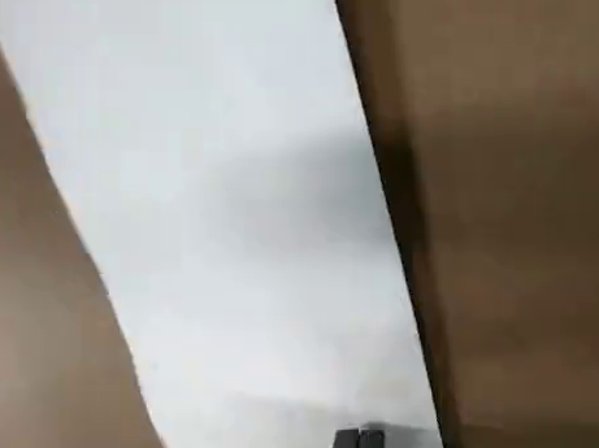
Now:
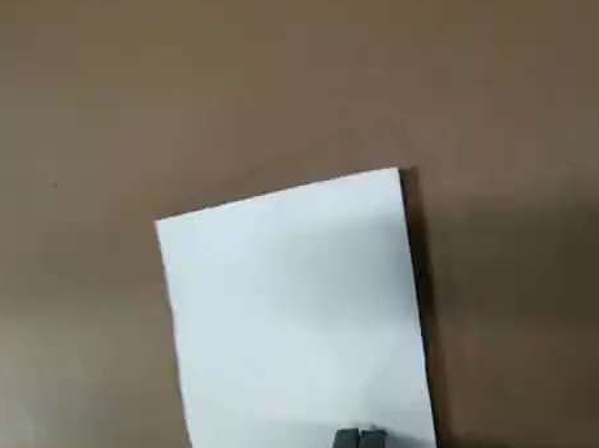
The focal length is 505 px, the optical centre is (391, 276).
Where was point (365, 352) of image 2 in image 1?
[297, 14]
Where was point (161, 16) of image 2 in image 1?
out of view
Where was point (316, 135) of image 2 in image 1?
out of view
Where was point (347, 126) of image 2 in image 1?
out of view
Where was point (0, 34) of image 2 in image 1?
out of view
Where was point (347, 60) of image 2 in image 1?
out of view
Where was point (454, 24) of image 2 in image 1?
out of view
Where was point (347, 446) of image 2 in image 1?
on the gripper
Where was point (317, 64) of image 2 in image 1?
out of view
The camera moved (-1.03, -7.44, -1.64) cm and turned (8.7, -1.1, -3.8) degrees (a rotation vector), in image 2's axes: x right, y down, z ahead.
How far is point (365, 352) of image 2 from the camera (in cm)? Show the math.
Match in image 1: (297, 14)
Lens distortion: small
Without the rotation = (297, 14) rotated by (-8.7, 1.1, 3.8) degrees = (327, 101)
Disparity in y = 101 - 352 = -251 px
Pixels from centre = 101 - 276 = -175 px
Depth = (focal length * move down - pixels from centre * move ahead) / disparity = (505 * (-7.44) - (-175) * (-1.64)) / (-251) = (-3757.2 - 287) / (-251) = -4044.2 / (-251) = 16.1 cm
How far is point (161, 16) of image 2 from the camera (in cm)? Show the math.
Match in image 1: out of view, so can't triangulate
Estimated depth ≈ 20.9 cm
